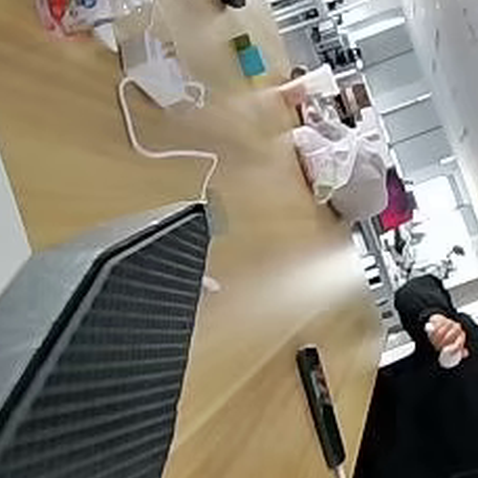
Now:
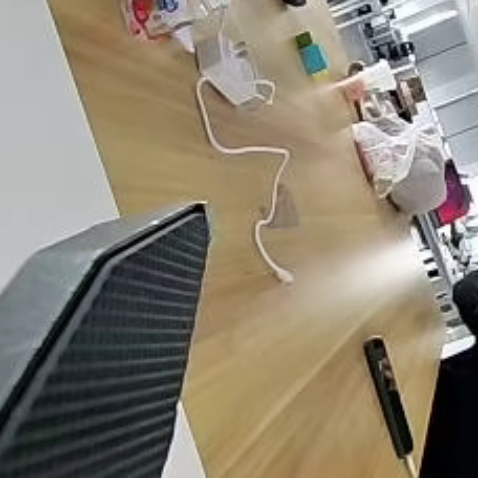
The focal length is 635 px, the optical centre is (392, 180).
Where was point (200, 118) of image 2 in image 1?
[122, 119]
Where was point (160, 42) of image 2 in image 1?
[78, 40]
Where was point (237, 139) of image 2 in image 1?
[163, 142]
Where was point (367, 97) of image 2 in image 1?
[309, 102]
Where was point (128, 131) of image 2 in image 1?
[38, 131]
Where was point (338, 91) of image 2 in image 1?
[279, 95]
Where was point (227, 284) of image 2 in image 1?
hidden
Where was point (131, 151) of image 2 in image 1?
[39, 154]
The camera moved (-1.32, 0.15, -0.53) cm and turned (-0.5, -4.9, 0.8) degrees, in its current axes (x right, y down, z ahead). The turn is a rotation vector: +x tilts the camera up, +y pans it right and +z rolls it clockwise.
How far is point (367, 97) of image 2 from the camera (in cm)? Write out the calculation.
Match in image 1: (309, 102)
Lens distortion: small
Without the rotation = (309, 102) rotated by (0.5, 4.9, -0.8) degrees = (363, 98)
Parallax in x = 363 - 367 = -4 px, too small to triangulate
Estimated depth ≈ 156.4 cm
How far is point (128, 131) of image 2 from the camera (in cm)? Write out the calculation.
Match in image 1: (38, 131)
Lens distortion: small
Without the rotation = (38, 131) rotated by (0.5, 4.9, -0.8) degrees = (105, 132)
Parallax in x = 105 - 128 = -23 px
Pixels from centre = 105 - 392 = -287 px
Depth = (focal length * move right - pixels from centre * move ahead) / parallax = (635 * (-1.32) - (-287) * (-0.53)) / (-23) = (-838.2 - 152.11) / (-23) = -990.31 / (-23) = 43.1 cm
